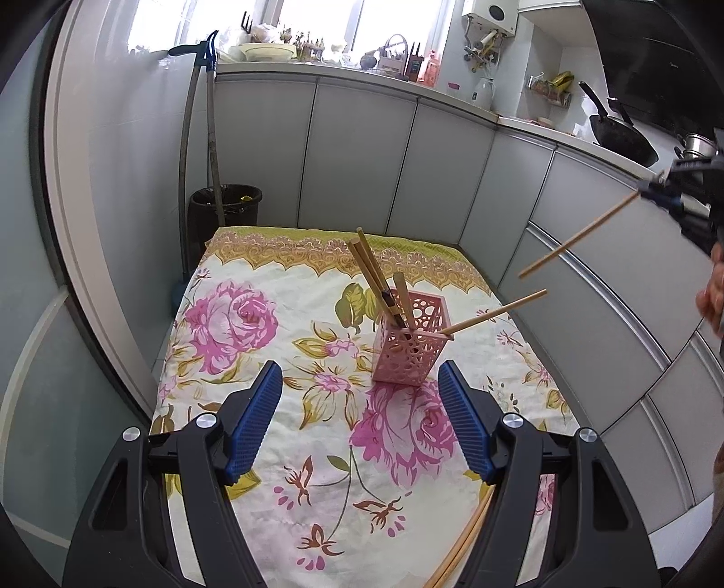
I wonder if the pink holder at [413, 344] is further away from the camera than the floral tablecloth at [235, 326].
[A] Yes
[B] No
B
